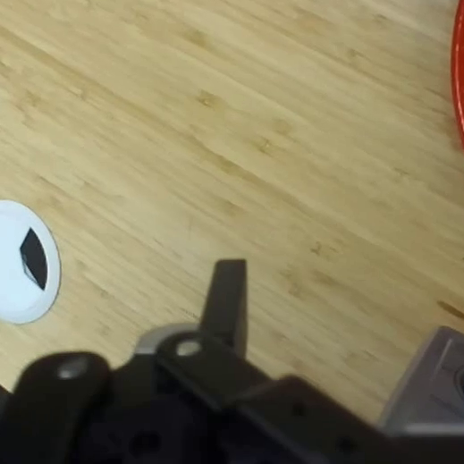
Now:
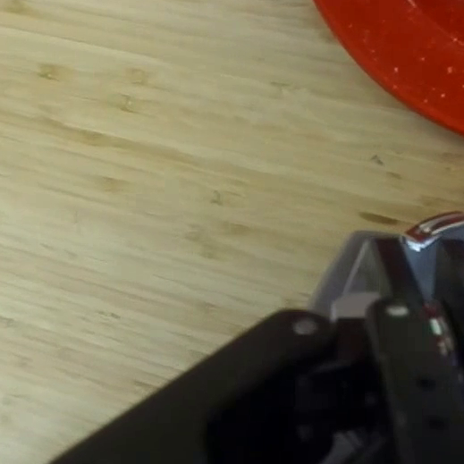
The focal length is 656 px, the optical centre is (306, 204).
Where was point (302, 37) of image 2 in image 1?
[434, 138]
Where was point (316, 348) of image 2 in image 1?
on the gripper
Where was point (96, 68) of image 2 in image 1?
[248, 109]
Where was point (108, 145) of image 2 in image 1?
[237, 174]
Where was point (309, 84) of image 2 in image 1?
[428, 179]
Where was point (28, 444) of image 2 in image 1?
hidden
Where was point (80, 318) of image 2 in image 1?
[166, 310]
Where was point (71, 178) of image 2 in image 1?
[197, 191]
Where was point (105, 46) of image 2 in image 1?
[261, 94]
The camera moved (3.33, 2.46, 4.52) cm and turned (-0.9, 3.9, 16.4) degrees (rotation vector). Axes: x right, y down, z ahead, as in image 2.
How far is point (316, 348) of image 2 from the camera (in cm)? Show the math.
Same point in image 1: it moves with the camera, so can't triangulate
Depth by eye ≈ 11.5 cm
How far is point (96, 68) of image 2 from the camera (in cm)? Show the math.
Same point in image 1: (248, 109)
Lens distortion: small
Without the rotation = (248, 109) rotated by (0.9, -3.9, -16.4) degrees = (177, 125)
Disparity in x = 177 - 96 = 81 px
Pixels from centre = 177 - 306 = -129 px
Depth = (focal length * move right - pixels from centre * move ahead) / disparity = (656 * 3.33 - (-129) * 4.52) / 81 = (2184.48 - (-583.08)) / 81 = 2767.56 / 81 = 34.2 cm
